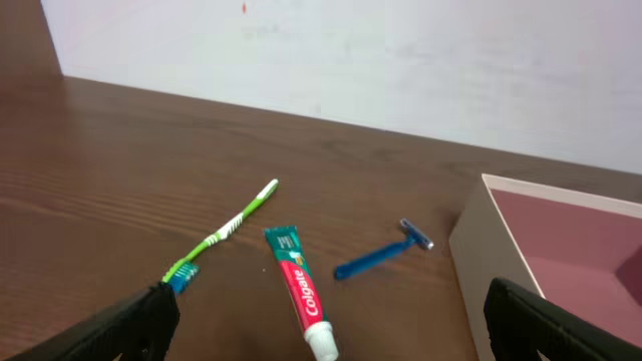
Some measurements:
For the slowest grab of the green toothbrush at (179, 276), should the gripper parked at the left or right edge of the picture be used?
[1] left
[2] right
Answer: 2
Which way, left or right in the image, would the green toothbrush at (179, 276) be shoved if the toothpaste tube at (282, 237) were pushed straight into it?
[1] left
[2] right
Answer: 1
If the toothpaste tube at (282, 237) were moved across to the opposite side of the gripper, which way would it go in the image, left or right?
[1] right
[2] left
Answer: 1
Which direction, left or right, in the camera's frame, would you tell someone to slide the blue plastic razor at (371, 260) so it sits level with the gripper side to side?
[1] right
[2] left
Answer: 2
